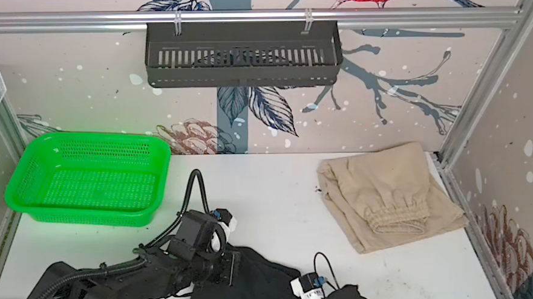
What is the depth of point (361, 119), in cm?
118.8
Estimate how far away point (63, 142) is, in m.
1.169
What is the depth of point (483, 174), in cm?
111.5
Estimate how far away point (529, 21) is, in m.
0.928
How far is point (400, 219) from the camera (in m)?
1.051
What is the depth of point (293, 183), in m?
1.171
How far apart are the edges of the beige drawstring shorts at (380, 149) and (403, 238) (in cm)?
27.8
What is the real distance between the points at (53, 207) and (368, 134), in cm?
87.0
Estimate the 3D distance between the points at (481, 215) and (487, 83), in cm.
32.8
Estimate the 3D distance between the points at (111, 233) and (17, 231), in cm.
22.8
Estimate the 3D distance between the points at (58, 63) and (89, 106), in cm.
13.3
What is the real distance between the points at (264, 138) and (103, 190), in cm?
45.9
